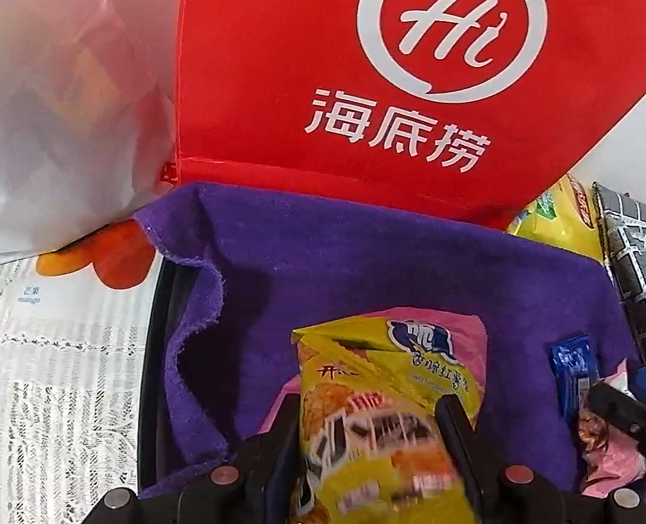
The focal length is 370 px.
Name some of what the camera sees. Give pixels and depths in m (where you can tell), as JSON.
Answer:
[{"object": "pink-and-yellow chip packet", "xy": [437, 349], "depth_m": 0.134}, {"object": "white plastic bag", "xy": [15, 102]}, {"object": "yellow snack packet", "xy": [370, 470], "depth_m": 0.074}, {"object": "red paper bag", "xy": [408, 41], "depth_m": 0.136}, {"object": "purple cloth-lined box", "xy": [352, 277], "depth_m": 0.217}, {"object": "small blue packet", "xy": [573, 373], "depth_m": 0.201}]

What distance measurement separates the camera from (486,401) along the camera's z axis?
0.191m

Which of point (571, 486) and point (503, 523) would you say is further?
point (571, 486)

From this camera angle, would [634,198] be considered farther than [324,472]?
Yes

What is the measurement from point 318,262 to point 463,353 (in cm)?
10.4

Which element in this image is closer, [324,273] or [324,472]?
[324,472]

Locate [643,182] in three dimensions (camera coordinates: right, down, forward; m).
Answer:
(0.402, -0.121, 0.339)

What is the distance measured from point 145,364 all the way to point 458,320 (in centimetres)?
13.1

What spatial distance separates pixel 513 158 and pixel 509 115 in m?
0.031

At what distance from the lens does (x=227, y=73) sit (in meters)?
0.147

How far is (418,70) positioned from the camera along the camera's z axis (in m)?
0.147

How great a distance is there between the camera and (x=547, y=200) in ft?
0.856

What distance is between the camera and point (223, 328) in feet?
0.584

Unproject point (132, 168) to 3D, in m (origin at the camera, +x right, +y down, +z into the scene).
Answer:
(-0.111, -0.056, 0.191)

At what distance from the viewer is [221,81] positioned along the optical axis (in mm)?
150

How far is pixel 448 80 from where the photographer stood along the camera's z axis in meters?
0.150

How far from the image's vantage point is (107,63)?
0.144m

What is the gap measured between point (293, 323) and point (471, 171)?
0.129m
